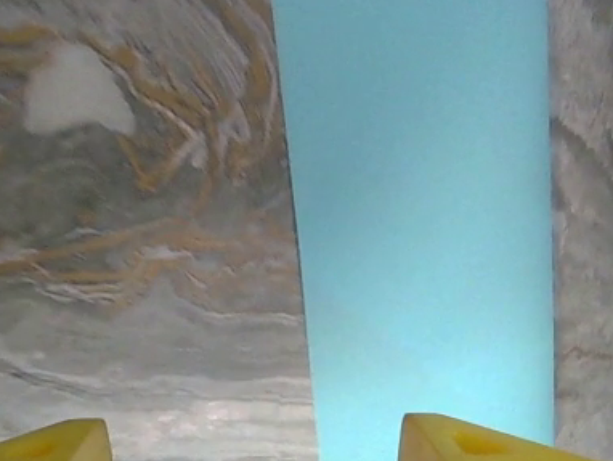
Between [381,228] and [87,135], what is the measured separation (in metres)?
0.083

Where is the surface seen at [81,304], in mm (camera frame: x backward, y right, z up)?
(-124, -46, -15)

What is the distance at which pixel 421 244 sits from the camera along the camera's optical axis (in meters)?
0.182

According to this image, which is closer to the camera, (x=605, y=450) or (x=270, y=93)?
(x=270, y=93)

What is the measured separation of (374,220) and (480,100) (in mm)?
52

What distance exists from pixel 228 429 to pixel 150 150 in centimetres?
6.9

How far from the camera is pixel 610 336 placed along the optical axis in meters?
0.253

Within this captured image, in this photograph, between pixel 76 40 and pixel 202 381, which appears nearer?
pixel 76 40

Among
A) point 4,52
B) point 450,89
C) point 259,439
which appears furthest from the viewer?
point 450,89

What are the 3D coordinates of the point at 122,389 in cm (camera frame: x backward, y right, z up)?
(-13.2, -3.9, -3.4)

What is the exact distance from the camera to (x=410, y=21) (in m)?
0.167

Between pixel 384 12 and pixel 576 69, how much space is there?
0.288 ft

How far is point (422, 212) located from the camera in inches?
7.09

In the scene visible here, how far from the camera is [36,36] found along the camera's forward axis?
0.111 meters

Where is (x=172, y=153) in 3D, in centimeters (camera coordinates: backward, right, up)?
(-13.1, -2.8, 1.6)

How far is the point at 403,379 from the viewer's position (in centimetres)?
18.5

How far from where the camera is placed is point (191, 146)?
0.439 feet

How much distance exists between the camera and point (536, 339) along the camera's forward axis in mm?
223

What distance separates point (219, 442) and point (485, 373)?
0.097 meters

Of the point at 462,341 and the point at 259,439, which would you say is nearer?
the point at 259,439

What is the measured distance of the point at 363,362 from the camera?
175mm

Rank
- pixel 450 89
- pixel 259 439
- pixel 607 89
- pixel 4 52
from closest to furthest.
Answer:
pixel 4 52 < pixel 259 439 < pixel 450 89 < pixel 607 89

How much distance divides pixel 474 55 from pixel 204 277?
10.2 cm
